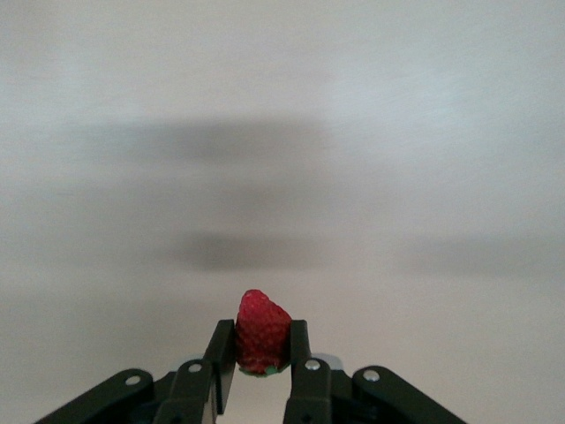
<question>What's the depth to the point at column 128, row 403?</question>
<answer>10.1 cm</answer>
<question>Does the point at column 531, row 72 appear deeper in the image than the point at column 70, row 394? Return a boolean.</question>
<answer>False</answer>
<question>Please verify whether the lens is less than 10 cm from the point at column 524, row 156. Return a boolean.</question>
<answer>False</answer>
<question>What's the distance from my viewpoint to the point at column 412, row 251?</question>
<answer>28.2 cm</answer>
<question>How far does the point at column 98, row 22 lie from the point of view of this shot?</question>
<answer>26.2 cm</answer>
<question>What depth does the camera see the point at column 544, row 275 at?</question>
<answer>27.6 cm</answer>
